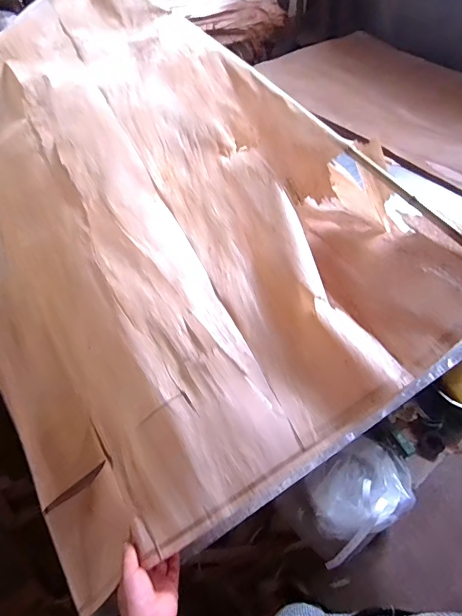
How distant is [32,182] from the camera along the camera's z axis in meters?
0.944

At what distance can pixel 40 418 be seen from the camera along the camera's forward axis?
70.7 centimetres

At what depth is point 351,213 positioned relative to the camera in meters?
0.734

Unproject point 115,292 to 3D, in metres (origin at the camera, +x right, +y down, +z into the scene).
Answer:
(-0.211, -0.028, 0.710)

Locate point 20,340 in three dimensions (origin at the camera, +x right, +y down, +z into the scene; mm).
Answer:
(-437, 67, 804)

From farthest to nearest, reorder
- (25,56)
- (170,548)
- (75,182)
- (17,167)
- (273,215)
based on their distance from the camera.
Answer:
(25,56) → (17,167) → (75,182) → (273,215) → (170,548)

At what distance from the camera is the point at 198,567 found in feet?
3.926

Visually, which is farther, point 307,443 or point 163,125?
point 163,125

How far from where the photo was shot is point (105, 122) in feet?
3.135

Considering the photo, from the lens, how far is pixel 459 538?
1.261 meters

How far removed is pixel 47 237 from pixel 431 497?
4.823 feet

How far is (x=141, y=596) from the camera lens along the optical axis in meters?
0.474

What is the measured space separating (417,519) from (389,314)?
3.549 feet

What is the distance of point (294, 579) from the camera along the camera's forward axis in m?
1.230

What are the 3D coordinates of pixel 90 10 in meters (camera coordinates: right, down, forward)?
(-0.519, -1.101, 1.436)

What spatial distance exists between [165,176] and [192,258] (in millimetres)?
228

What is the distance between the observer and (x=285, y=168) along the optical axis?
0.750 meters

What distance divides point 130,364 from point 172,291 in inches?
5.84

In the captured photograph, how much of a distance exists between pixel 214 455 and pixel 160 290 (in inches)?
11.88

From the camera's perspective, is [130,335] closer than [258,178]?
Yes

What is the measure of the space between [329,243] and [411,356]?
0.822ft

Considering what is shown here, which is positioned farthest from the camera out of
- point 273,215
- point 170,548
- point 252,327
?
point 273,215

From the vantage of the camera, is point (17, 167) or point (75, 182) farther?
point (17, 167)
